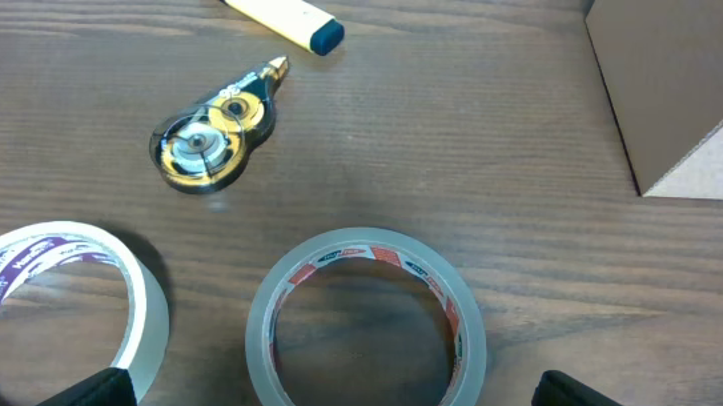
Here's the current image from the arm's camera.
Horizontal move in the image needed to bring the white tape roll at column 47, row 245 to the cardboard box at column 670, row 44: right.
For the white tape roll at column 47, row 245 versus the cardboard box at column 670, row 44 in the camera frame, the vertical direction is down.
